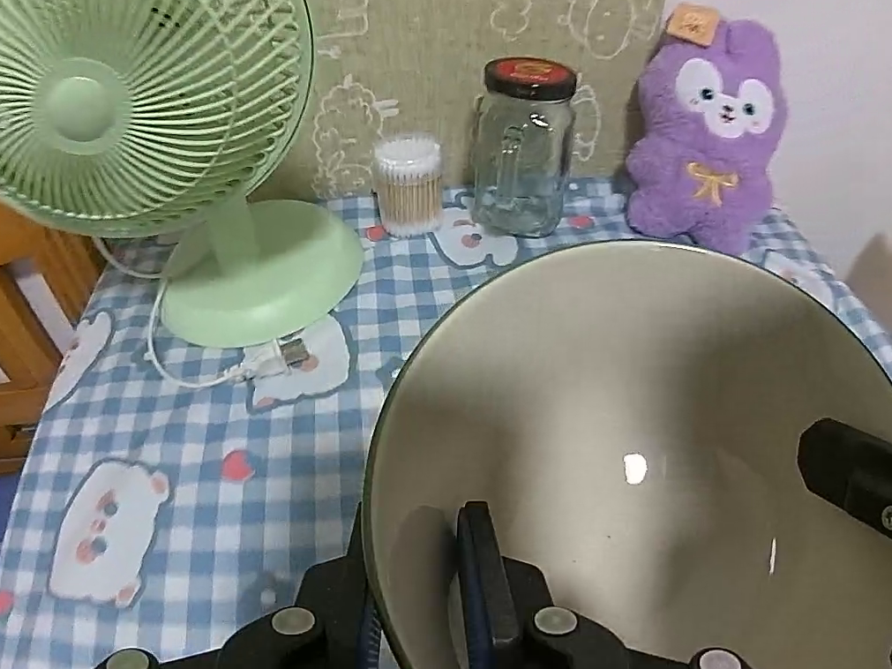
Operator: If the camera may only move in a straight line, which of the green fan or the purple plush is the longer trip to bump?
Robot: The purple plush.
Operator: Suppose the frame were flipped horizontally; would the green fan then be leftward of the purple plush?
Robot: No.
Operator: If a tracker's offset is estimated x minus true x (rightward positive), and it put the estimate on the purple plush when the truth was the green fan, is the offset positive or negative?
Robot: Positive.
